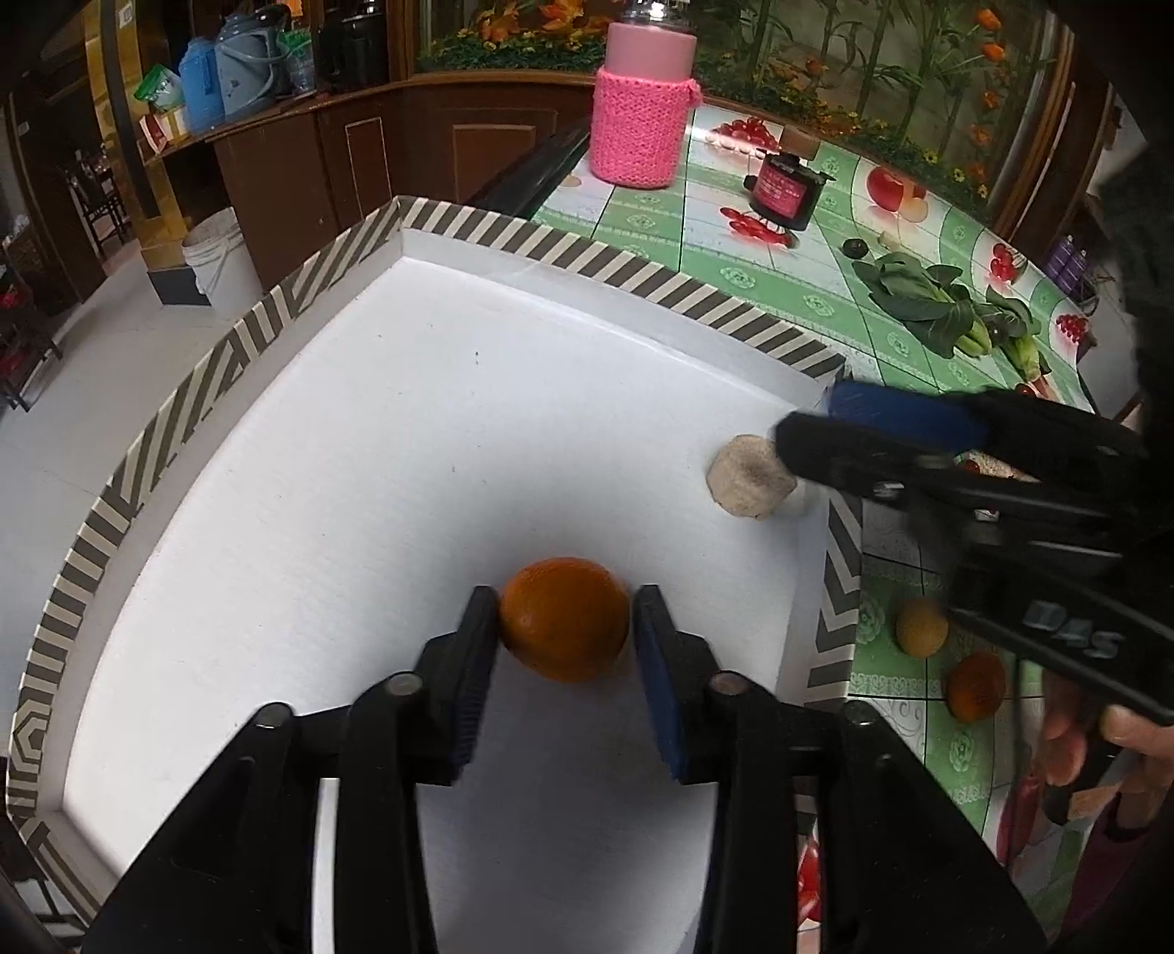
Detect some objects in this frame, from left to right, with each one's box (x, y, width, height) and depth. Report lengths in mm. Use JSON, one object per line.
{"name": "white bucket", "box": [181, 207, 82, 114], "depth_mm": 1090}
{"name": "beige round object", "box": [707, 435, 91, 85], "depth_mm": 147}
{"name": "green leafy vegetable", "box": [852, 261, 28, 29], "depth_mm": 282}
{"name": "green leafy vegetable", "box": [870, 291, 82, 33], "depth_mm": 252}
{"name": "green leafy vegetable", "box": [880, 266, 72, 36], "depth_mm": 260}
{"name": "beige round object", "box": [895, 597, 54, 62], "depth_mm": 125}

